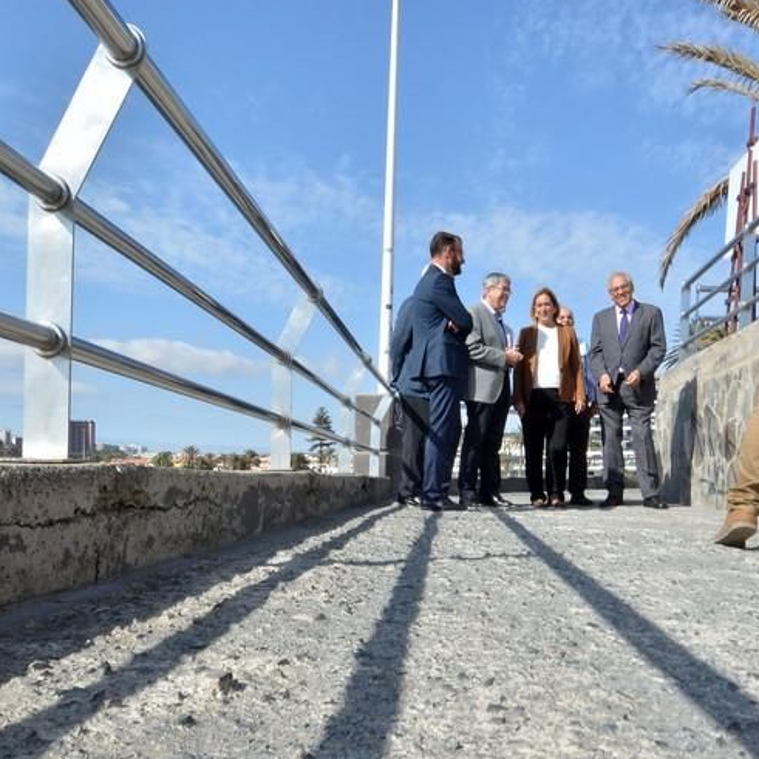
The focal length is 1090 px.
<question>Check whether the railing post at <59, 252> measures more than 0.073 m from side to side. Format: JSON</question>
<answer>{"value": true}</answer>
<question>how big is the railing post at <59, 252> lengthwise
Use m. No need to be exact. Format: JSON</question>
<answer>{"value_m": 1.0}</answer>
<question>The railing post at <59, 252> is how far from the camera? Use m. No need to be exact. Format: JSON</question>
<answer>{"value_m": 2.5}</answer>
